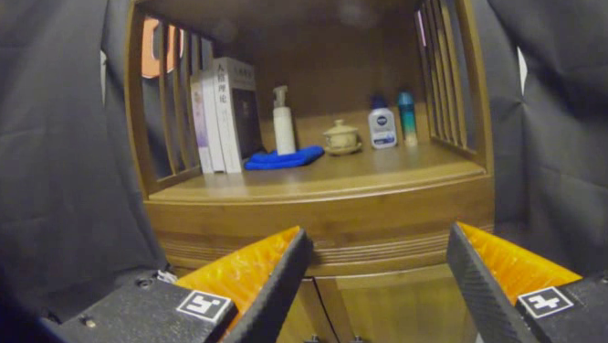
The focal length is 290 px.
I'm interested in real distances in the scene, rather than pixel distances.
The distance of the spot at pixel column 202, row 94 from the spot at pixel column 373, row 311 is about 613 mm.
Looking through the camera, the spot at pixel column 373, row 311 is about 418 mm away.
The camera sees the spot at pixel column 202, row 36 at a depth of 671 mm.
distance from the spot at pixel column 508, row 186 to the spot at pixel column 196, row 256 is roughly 1072 mm
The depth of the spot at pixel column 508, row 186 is 936 mm.
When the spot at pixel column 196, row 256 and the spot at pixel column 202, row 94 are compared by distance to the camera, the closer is the spot at pixel column 196, row 256.
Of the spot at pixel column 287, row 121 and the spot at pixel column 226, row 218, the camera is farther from the spot at pixel column 287, row 121.
